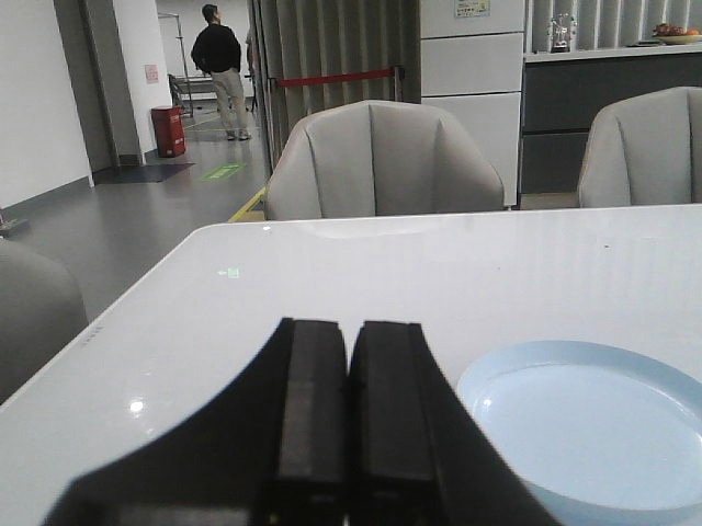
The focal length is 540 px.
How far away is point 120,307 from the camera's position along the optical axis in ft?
2.11

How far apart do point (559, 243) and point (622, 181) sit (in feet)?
1.22

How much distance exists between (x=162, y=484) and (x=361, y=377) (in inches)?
1.56

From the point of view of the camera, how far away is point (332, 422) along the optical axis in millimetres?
82

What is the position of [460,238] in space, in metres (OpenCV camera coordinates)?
(0.160, -0.001, 0.797)

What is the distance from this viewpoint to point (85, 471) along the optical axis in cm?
38.0

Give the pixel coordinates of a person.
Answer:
[222, 67]

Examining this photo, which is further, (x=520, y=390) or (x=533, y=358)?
(x=533, y=358)

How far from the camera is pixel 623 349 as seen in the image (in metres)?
0.45

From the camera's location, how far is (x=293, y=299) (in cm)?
63.0

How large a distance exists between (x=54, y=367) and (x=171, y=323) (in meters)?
0.12

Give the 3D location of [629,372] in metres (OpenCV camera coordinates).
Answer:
(0.230, 0.111, 0.450)

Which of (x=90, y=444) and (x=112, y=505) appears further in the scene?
(x=90, y=444)

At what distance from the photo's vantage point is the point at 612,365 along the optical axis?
0.46 metres

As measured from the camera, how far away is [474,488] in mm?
69

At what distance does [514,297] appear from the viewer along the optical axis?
59.8cm

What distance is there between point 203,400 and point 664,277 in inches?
20.38

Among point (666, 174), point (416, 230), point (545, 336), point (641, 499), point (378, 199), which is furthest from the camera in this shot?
point (378, 199)
